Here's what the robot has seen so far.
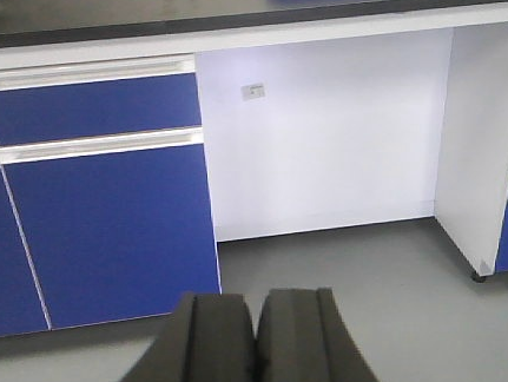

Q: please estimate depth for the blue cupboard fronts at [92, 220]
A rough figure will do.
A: 4 feet
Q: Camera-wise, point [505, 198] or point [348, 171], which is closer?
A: point [505, 198]
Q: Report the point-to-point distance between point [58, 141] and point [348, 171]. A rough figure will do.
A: 3 feet
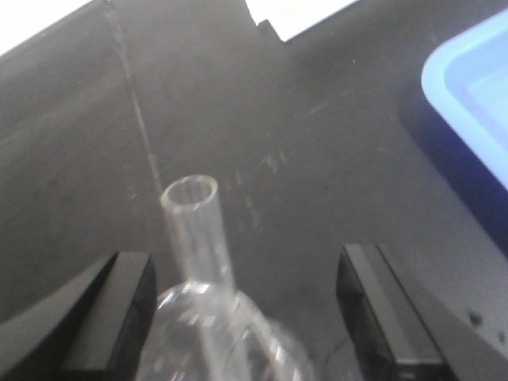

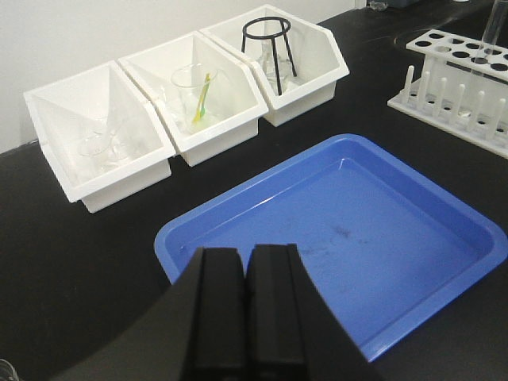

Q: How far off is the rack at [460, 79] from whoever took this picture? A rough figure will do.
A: 2 feet
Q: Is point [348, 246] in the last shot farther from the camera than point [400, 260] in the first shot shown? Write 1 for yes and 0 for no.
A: 0
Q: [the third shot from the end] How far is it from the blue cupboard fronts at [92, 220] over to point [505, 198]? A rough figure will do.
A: 3 feet
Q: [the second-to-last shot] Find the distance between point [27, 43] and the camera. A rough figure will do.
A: 2 feet
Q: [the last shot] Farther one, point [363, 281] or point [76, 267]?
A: point [76, 267]
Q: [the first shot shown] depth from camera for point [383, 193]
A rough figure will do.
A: 5 feet
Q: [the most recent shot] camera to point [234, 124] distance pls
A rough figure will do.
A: 2 feet
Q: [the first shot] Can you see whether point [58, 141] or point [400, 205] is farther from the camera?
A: point [400, 205]
